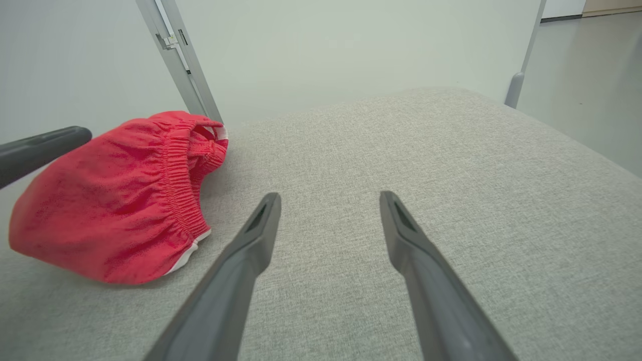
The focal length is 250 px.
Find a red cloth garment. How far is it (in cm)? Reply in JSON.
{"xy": [108, 221], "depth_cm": 17.4}
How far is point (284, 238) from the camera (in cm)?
20.6
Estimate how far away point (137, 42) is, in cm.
57.7
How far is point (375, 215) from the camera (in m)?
0.214
